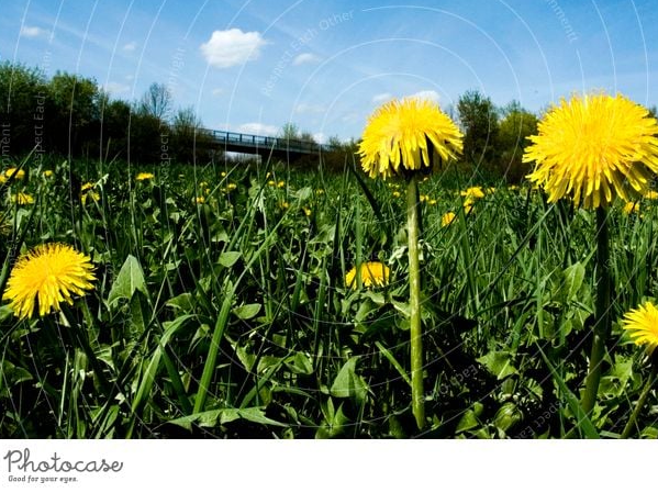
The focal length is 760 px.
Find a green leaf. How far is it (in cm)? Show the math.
Position in the image: (224, 417)
Edges: (169, 421), (287, 425)
Size in pixels = √((287 − 169)² + (425 − 421)²) = 118 px
Actual size ≈ 4.1 cm
Depth = focal length × actual size / size in pixels = 760 × 4.1 / 118 = 26.4 cm
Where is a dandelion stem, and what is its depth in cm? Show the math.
Position in the image: (414, 301)
Edges: (412, 178), (421, 428)
Size in pixels = √((421 − 412)² + (428 − 178)²) = 250 px
Actual size ≈ 8.7 cm
Depth = focal length × actual size / size in pixels = 760 × 8.7 / 250 = 26.4 cm
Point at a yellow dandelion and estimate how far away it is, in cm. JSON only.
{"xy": [595, 149], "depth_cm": 25.2}
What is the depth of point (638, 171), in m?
0.259
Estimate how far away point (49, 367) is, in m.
0.302
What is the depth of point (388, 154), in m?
0.266
